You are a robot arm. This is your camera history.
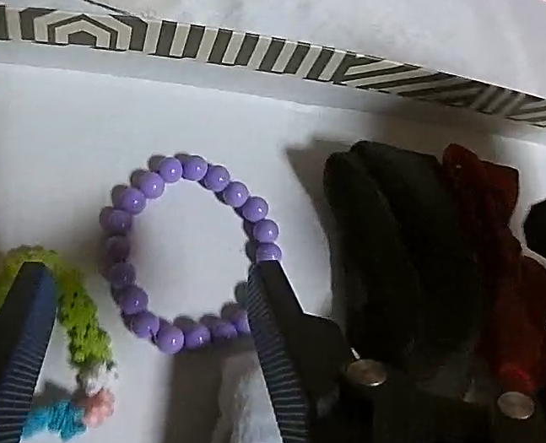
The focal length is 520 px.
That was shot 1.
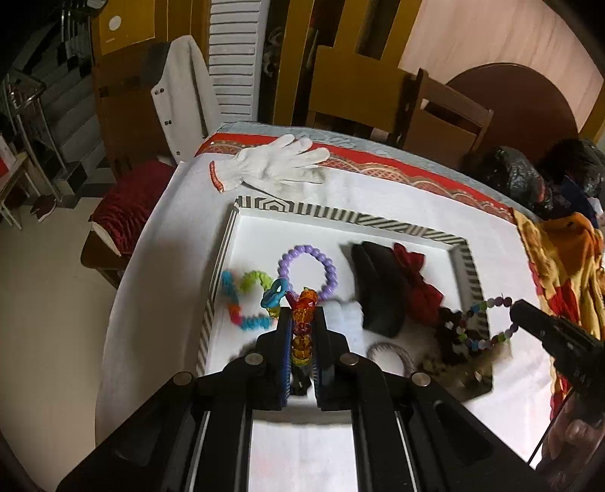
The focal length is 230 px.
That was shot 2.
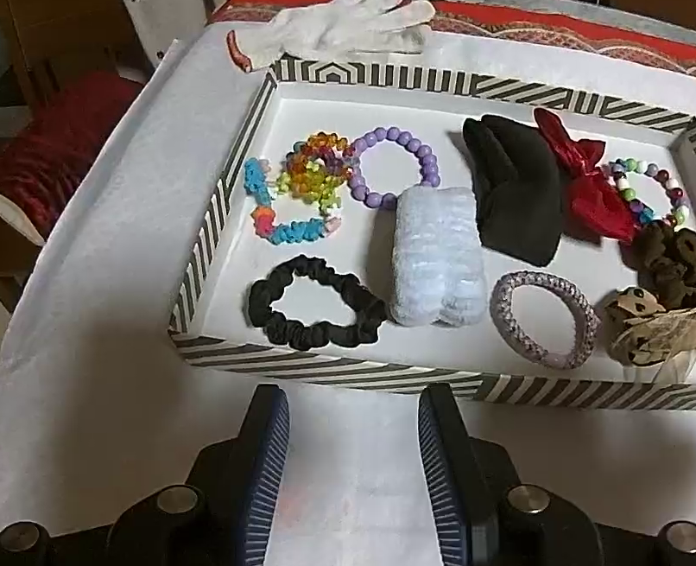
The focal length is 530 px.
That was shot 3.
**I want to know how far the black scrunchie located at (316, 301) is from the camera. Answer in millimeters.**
288 mm

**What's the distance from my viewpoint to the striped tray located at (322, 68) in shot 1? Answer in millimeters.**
200 mm

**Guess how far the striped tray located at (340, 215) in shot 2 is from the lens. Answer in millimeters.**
276 mm

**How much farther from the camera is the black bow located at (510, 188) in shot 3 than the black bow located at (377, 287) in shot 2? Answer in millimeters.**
62 mm

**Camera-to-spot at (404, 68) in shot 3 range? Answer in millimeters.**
353 mm

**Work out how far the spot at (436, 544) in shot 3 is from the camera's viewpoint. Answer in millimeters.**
216 mm

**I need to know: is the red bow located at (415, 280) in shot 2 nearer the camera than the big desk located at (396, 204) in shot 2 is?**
yes

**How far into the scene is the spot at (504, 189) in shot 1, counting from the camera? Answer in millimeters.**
223 mm

